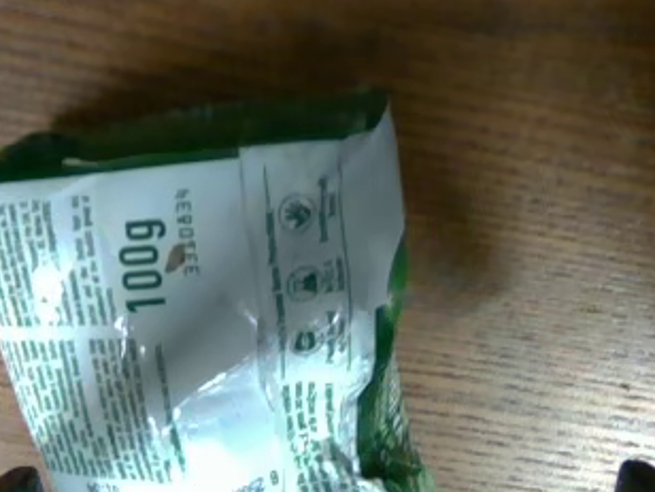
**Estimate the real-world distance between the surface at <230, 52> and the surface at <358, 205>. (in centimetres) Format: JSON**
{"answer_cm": 3.7}

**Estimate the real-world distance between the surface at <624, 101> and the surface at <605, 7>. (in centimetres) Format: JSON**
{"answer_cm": 1.4}

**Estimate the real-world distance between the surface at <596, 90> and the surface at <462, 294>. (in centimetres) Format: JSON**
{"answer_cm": 3.9}

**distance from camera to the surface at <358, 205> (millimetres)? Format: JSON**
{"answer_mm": 82}

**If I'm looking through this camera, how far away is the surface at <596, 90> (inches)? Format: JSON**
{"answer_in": 4.1}

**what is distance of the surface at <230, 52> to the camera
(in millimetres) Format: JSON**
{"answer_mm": 104}

